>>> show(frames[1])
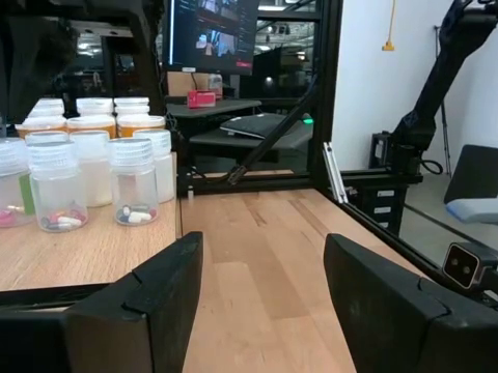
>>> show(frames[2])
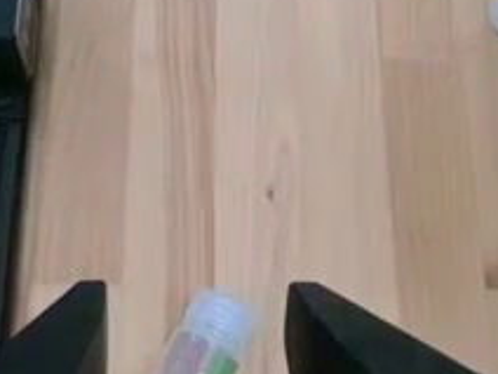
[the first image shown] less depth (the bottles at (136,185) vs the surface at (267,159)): bottles at (136,185)
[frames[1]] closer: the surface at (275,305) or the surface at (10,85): surface at (10,85)
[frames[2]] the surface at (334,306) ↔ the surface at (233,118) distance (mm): 328
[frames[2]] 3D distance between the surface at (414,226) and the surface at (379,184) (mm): 28
